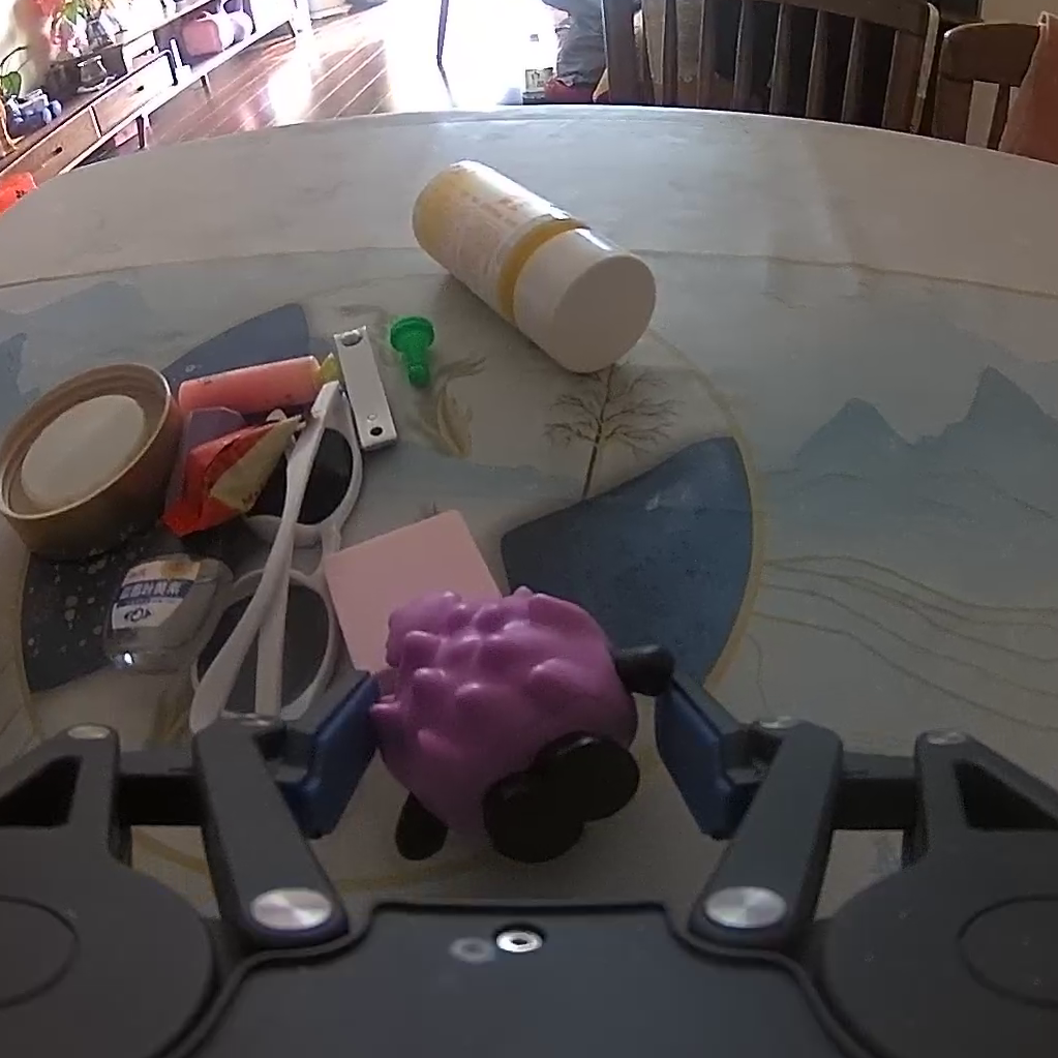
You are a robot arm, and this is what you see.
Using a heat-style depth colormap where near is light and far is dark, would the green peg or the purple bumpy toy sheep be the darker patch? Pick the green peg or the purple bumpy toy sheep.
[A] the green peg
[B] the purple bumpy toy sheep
[A] the green peg
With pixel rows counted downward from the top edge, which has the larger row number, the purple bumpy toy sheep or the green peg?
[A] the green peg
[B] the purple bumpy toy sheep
[B] the purple bumpy toy sheep
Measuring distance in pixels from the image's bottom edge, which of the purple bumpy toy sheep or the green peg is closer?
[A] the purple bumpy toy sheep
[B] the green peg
[A] the purple bumpy toy sheep
